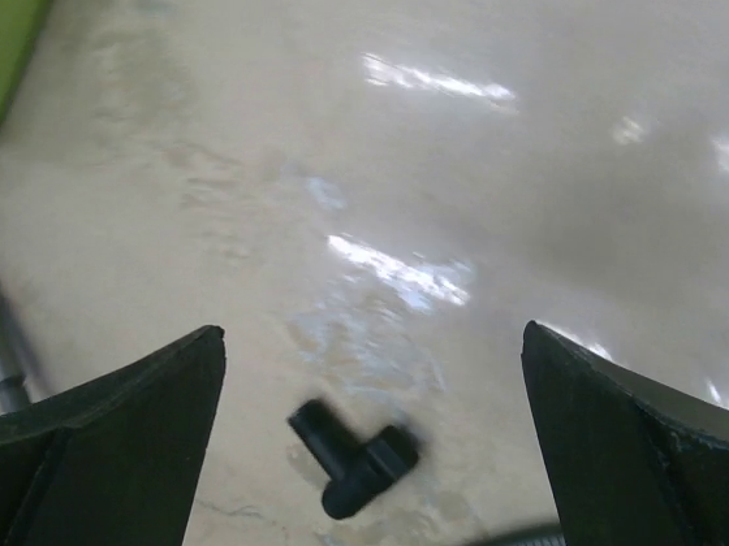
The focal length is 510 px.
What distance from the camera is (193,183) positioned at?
308mm

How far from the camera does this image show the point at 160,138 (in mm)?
314

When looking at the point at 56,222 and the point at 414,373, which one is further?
the point at 56,222

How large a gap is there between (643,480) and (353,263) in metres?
0.193

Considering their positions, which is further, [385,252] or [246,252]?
[246,252]

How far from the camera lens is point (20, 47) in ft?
1.134

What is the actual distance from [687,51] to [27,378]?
1.723 feet

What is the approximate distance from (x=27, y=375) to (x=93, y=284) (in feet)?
0.486

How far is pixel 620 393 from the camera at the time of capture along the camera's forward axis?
9.1cm

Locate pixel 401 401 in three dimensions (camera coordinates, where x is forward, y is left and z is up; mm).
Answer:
(265, -19, -66)

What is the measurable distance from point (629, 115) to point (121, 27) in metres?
0.290

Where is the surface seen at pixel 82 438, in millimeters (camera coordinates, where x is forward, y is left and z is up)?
(78, 43, -25)

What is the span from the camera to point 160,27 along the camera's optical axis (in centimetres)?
29.7

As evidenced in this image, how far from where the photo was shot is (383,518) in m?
0.286

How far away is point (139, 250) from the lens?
344mm

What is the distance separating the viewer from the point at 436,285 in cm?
24.2

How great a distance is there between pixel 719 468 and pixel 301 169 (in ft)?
0.764

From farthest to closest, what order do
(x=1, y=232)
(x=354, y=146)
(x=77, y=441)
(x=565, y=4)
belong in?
1. (x=1, y=232)
2. (x=354, y=146)
3. (x=565, y=4)
4. (x=77, y=441)

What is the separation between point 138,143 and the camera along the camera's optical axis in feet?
1.065

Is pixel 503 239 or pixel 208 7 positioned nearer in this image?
pixel 503 239

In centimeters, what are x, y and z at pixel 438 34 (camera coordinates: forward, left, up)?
(21.9, -3.2, 10.3)

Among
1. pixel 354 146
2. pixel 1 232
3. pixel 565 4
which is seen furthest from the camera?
pixel 1 232

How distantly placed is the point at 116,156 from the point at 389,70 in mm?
203
